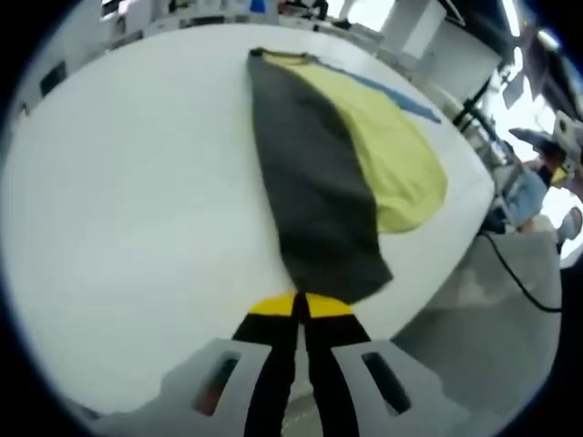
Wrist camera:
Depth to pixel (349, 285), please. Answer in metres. Somewhere near 0.14 metres.
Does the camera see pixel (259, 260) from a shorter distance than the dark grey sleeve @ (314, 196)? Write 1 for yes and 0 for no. 1
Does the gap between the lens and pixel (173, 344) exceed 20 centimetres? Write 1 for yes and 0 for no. 0
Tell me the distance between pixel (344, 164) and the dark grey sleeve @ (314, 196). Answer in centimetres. It's about 5 centimetres.
